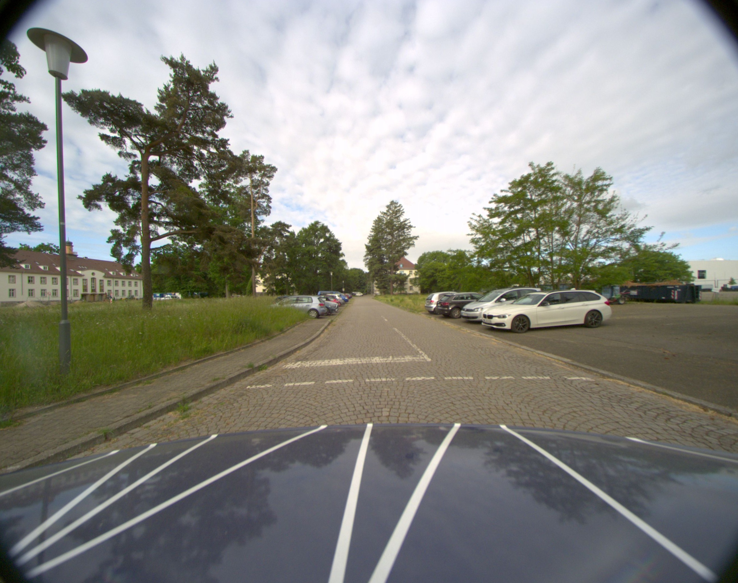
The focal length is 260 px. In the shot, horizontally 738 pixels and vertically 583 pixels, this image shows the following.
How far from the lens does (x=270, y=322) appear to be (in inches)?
400

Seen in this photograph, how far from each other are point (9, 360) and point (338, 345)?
21.2ft

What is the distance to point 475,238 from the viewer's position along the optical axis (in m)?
18.3

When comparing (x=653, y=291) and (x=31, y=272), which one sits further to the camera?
(x=31, y=272)

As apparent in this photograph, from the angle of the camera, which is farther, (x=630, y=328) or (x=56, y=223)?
(x=630, y=328)

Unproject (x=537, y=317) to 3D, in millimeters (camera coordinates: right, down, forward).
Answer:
(5897, 819, 9155)

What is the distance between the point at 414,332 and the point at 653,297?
88.8ft

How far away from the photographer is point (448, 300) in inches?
578

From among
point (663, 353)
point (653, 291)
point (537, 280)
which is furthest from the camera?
point (653, 291)

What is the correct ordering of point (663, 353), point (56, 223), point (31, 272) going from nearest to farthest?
point (56, 223) → point (663, 353) → point (31, 272)

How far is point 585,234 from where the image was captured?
67.5 feet

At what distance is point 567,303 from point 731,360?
3952mm

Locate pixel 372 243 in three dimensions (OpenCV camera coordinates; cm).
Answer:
(64, -1559, 7970)

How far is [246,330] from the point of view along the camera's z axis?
812 cm

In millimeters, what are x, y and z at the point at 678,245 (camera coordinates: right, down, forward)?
(19099, -3011, 16080)

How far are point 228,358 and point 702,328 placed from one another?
1529 centimetres

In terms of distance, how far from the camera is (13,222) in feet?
108

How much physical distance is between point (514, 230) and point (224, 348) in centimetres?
2082

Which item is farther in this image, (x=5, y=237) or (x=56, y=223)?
(x=5, y=237)

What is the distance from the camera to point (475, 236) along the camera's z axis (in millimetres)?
18649

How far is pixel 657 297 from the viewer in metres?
22.9

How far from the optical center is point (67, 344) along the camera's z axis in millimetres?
4951

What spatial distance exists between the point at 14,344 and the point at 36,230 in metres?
51.4
